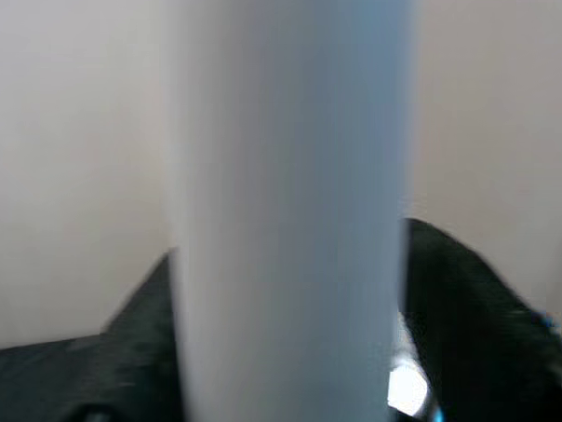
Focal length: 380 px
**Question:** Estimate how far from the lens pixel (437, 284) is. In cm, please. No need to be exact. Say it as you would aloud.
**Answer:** Eight centimetres.

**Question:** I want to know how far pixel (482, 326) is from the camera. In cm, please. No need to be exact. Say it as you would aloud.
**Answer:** Seven centimetres.

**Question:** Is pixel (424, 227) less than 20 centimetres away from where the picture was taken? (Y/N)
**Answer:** Y.

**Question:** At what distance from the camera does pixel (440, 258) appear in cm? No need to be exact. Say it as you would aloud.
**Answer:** Eight centimetres.

